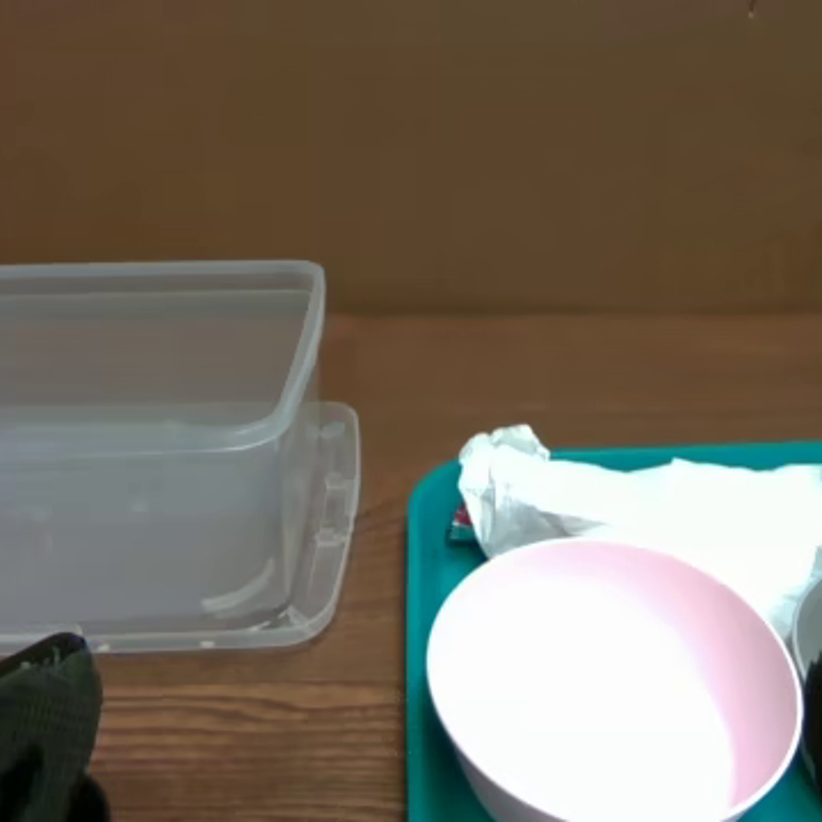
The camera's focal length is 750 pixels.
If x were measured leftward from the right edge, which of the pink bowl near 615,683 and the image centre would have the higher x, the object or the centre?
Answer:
the centre
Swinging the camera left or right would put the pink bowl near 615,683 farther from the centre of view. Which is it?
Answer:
left
